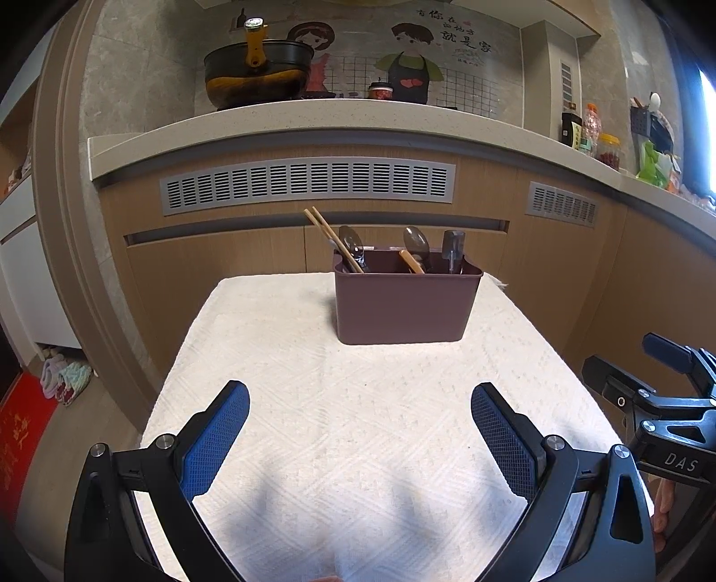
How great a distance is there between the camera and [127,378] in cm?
51.3

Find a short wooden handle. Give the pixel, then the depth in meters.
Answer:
(411, 261), 0.340 meters

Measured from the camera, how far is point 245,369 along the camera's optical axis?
0.311m

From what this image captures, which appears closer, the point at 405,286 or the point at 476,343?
the point at 405,286

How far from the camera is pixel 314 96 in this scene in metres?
0.789

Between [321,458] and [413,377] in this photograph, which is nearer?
[321,458]

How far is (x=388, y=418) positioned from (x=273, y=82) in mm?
720

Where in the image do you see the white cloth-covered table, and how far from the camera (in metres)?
(313, 403), 0.276 metres

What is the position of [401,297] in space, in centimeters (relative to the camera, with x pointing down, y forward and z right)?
(-0.7, 32.4, 5.0)

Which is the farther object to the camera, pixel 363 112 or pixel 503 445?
pixel 363 112

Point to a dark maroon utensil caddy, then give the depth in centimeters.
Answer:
(405,304), 33.0 centimeters

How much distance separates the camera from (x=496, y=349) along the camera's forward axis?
1.154 ft

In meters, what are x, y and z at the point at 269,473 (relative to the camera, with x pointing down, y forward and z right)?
(0.152, 0.201, -0.080)

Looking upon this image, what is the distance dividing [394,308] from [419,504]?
0.727 ft

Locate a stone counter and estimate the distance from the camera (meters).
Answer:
(313, 116), 0.378 meters

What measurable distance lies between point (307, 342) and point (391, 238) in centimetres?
28.1

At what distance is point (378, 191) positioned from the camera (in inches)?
18.84

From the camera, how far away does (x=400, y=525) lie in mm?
165

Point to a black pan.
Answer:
[257,74]

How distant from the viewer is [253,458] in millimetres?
212

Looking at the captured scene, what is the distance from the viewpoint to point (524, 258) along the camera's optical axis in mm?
577

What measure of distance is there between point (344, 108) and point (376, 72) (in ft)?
2.156
